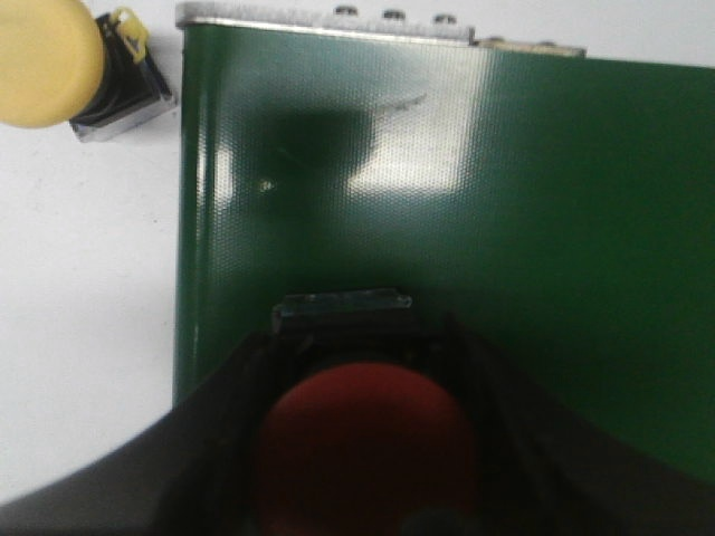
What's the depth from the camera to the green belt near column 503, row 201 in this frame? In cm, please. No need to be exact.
approx. 16cm
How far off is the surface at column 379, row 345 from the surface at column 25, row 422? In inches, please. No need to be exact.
approx. 7in
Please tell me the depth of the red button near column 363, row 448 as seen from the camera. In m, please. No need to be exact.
approx. 0.10m
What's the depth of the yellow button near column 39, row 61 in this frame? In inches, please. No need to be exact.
approx. 6in
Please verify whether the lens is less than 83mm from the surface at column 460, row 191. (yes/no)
no
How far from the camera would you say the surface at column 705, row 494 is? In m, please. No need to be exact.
approx. 0.06m
